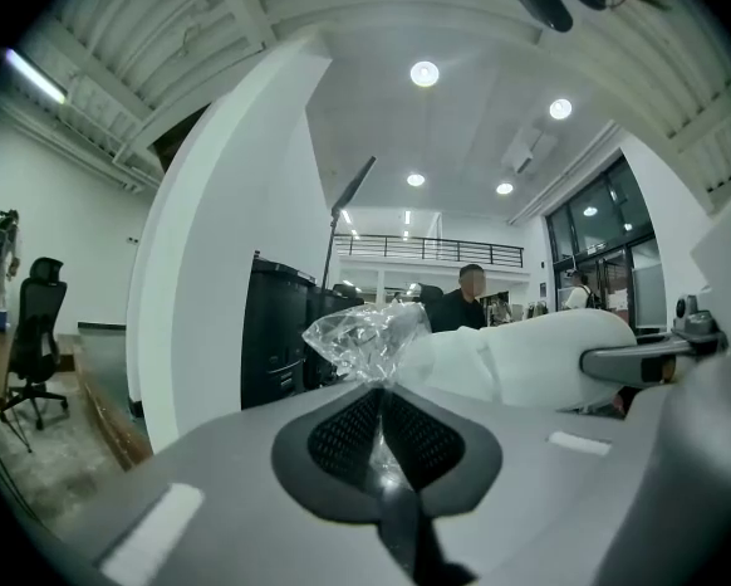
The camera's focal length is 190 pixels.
Q: I'm trying to tell which is farther from the camera, pixel (504, 249) or pixel (377, 208).
A: pixel (377, 208)
Q: Which one's further back, pixel (217, 392) or pixel (421, 259)?
A: pixel (421, 259)
Q: Estimate the distance between the camera and pixel (482, 180). In centimetres, please. Roughly is fine. Number only.
A: 481
Q: Pixel (521, 258) is how far from the camera? In centimetres, please. Roughly is fine. Number only.
A: 545
Q: In three-dimensional space, how far apart are pixel (421, 259) and pixel (521, 258)? In centimetres, please. Roughly is fine. Number only.
A: 377
Q: Please compute the straight-line distance between pixel (504, 249) and pixel (377, 208). In centimetres, please. Roughly is fine. Number only.
A: 497
